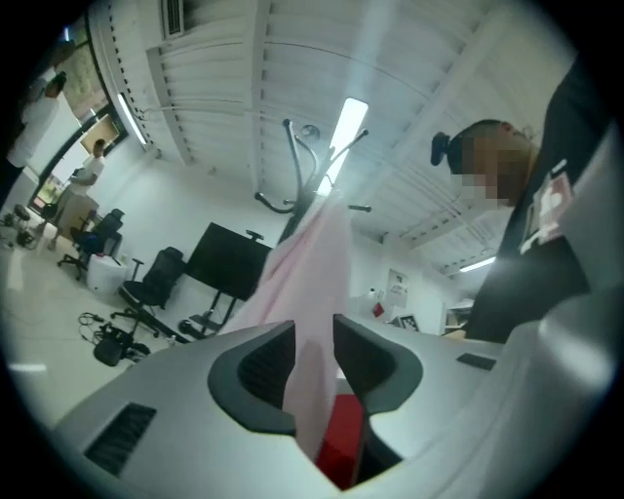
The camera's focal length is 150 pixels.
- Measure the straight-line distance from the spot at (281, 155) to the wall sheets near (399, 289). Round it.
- 283 centimeters
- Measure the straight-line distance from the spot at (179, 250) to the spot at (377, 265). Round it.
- 323 centimeters
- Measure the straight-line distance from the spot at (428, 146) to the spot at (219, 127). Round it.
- 272 centimeters
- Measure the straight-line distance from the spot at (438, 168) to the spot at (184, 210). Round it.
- 372 centimeters
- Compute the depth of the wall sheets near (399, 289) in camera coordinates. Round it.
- 224 centimeters
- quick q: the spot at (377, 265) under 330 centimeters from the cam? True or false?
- True
